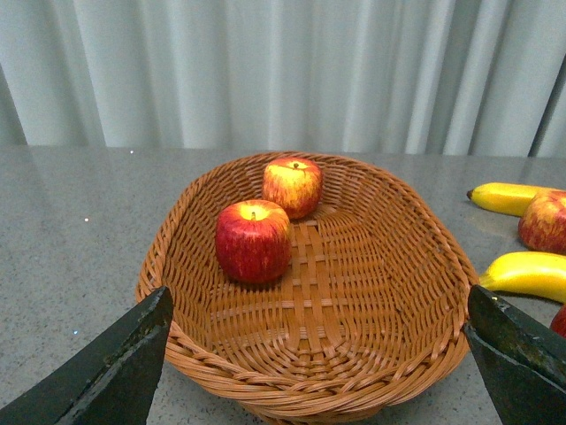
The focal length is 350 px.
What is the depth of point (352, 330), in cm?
27.0
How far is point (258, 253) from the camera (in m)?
0.283
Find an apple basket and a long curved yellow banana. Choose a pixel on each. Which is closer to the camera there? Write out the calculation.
Apple basket: at (355, 332), depth ≈ 26.8 cm
Long curved yellow banana: at (525, 272), depth ≈ 31.7 cm
Depths: 26.8 < 31.7
Closer to the camera: apple basket
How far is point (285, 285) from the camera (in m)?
0.317
